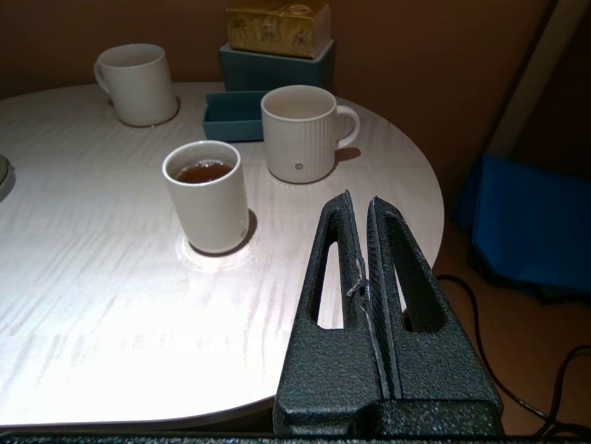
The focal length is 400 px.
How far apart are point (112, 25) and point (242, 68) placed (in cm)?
25.8

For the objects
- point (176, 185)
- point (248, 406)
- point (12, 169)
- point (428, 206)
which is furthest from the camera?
point (12, 169)

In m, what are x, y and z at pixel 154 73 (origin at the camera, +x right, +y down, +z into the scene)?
(-0.208, -0.221, 0.615)

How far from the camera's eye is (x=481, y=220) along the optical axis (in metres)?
0.733

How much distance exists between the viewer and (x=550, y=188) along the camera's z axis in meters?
0.750

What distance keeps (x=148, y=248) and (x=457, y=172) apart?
73.4cm

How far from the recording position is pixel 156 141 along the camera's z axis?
2.050 feet

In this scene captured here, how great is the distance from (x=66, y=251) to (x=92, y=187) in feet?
0.381

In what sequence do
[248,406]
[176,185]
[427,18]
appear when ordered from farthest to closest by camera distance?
[427,18] > [176,185] > [248,406]

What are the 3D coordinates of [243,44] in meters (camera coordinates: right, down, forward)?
(-0.079, -0.273, 0.623)

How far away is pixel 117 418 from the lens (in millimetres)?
326

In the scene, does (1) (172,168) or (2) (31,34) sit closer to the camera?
(1) (172,168)

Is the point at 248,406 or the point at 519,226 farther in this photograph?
the point at 519,226

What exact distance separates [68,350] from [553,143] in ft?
2.907

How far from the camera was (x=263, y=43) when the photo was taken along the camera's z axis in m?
0.609

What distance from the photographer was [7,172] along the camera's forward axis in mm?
560

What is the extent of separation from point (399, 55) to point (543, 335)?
57.6cm

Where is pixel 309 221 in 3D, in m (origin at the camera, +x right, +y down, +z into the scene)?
(0.018, 0.000, 0.468)

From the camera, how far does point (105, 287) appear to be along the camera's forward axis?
1.397 ft

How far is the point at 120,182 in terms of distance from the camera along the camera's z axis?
55.4 cm

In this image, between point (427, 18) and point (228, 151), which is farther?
point (427, 18)

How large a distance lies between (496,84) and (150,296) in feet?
2.388

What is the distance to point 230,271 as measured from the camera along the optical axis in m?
0.429
